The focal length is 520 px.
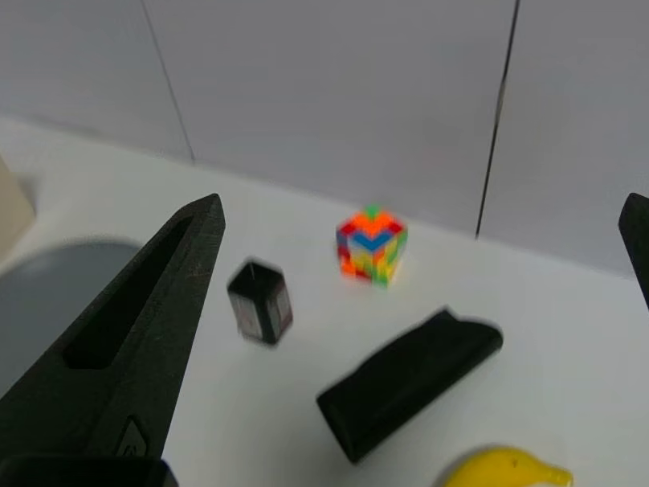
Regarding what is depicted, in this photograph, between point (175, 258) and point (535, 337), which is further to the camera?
point (535, 337)

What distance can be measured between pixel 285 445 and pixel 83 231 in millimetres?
365

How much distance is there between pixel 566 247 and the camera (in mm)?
533

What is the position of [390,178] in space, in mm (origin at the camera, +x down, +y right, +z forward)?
(-71, 74, 573)

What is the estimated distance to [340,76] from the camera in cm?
50.8

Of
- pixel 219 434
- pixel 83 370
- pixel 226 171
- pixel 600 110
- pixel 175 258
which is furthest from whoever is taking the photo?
pixel 226 171

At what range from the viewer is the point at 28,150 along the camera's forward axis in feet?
2.479

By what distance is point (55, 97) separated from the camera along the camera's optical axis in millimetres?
739

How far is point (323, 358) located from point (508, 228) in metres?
0.241

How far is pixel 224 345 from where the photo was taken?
51.3cm

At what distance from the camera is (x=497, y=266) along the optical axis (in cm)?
55.7

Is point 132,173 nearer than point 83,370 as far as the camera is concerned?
No

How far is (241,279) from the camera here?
47.2 centimetres

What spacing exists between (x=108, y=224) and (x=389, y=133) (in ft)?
1.149

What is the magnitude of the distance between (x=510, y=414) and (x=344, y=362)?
0.154 metres

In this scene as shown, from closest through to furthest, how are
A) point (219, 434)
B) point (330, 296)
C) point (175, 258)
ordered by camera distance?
point (175, 258) < point (219, 434) < point (330, 296)

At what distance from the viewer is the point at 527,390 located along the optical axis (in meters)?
0.457

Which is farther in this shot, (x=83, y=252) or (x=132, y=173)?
(x=132, y=173)

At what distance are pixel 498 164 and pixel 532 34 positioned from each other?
0.445 feet

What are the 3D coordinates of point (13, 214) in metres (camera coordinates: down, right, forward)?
(-0.033, -0.351, 0.627)

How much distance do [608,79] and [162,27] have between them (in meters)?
0.440

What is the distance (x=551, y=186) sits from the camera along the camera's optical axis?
1.591 ft

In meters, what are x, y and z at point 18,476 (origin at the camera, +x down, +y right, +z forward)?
(0.027, -0.035, 0.065)
